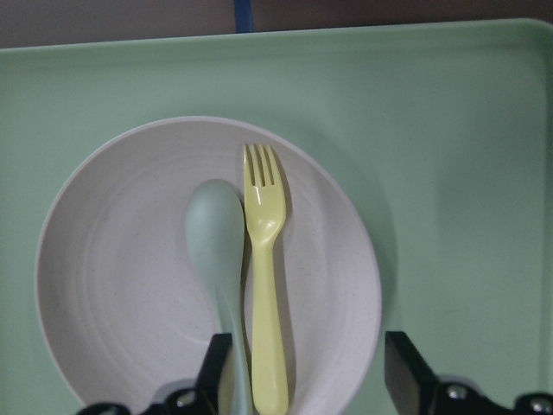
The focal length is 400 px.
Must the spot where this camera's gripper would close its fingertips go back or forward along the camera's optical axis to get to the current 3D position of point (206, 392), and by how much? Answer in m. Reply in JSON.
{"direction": "back", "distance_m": 0.047}

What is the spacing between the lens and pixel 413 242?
9.18 inches

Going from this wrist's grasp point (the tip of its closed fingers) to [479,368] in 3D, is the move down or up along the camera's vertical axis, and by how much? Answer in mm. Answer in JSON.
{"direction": "down", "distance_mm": 35}

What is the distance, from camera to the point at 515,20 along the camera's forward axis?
0.215 metres

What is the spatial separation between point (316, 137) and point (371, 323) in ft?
0.359

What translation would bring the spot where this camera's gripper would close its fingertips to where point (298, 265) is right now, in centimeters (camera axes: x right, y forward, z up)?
(0.0, 7.8, 2.4)

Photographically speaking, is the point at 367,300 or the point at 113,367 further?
the point at 113,367

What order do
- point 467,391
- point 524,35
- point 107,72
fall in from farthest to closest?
point 107,72 > point 524,35 > point 467,391

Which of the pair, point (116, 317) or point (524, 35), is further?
point (116, 317)

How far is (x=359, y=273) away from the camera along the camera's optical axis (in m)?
0.222

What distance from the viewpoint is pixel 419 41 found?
22.5 cm

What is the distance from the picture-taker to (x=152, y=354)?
252 millimetres

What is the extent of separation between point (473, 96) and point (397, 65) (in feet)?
0.150

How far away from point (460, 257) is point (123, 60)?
23.4 cm

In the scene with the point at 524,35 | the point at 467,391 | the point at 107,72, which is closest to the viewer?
the point at 467,391

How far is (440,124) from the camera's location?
22.7 centimetres

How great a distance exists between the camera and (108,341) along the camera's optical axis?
25.1cm

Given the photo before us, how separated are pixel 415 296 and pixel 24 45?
28.8 centimetres

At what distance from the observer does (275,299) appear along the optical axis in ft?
0.762

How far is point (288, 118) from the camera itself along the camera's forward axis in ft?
0.779

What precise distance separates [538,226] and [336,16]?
6.47 inches

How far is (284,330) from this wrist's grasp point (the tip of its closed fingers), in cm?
8.5

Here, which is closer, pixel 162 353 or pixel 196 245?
pixel 196 245

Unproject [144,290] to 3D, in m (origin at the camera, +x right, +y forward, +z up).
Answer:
(-0.083, 0.251, -0.051)

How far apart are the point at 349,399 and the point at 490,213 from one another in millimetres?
130

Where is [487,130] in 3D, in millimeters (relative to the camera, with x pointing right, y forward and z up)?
(118, 224, 44)

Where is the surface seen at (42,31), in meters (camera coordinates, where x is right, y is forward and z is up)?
(-0.148, 0.252, 0.112)
